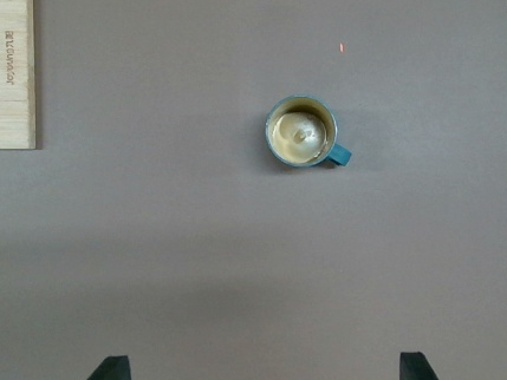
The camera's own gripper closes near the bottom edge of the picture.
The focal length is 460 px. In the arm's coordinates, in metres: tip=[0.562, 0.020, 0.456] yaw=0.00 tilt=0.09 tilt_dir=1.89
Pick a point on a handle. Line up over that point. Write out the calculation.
Handle: pixel (338, 154)
Where the gripper would land: (294, 229)
Error right in the picture ≈ 0.058 m
Error up in the picture ≈ 0.099 m
Picture right, in the arm's axes = (cos(yaw), sin(yaw)) = (cos(0.00), sin(0.00)) = (1.000, 0.000)
Picture up, in the arm's axes = (-sin(yaw), cos(yaw)) = (0.000, 1.000)
Move = error right × picture right + error up × picture up = 0.058 × (1.000, 0.000) + 0.099 × (0.000, 1.000) = (0.058, 0.099) m
Target = tip + move = (0.562, 0.020) + (0.058, 0.099) = (0.620, 0.119) m
Distance to move = √(0.058² + 0.099²) = 0.115 m
Lined up to begin with (within 0.02 m)? 0.115 ≥ 0.02, so no
